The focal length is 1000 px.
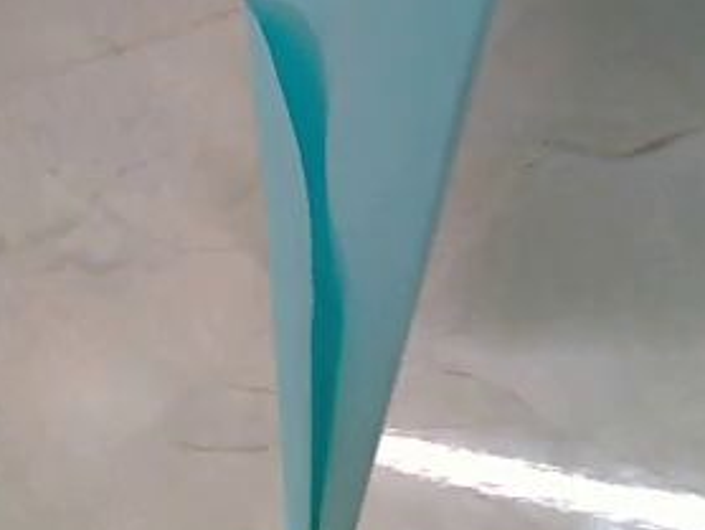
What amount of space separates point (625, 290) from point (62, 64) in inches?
5.76

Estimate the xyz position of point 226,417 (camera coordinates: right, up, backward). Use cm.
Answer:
(-3.0, -3.7, -24.1)

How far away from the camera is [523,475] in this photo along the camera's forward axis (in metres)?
0.205

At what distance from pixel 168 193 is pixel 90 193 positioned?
26 millimetres

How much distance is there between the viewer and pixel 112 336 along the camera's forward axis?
0.835 ft

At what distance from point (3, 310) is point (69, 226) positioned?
3.9 centimetres

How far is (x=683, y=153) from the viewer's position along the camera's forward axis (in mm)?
177

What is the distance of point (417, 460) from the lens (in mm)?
217

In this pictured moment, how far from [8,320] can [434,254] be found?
0.133 meters

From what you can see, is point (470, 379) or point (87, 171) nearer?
point (470, 379)

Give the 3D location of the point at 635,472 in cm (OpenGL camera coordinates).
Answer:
(5.4, -4.0, -19.3)

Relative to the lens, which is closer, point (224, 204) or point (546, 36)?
point (546, 36)

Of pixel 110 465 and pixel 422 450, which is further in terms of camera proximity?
pixel 110 465

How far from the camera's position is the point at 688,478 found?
0.188 m

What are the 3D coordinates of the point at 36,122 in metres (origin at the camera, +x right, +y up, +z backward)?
(-0.082, 0.037, -0.252)

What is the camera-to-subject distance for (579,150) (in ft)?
0.609

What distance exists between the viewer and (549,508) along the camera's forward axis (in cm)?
20.4

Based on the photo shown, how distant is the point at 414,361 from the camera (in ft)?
0.696

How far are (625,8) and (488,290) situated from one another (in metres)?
0.059

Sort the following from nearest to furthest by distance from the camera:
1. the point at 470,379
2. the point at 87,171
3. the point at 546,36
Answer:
the point at 546,36 < the point at 470,379 < the point at 87,171

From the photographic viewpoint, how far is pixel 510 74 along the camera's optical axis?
0.189m

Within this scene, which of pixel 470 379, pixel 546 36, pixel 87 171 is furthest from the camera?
pixel 87 171
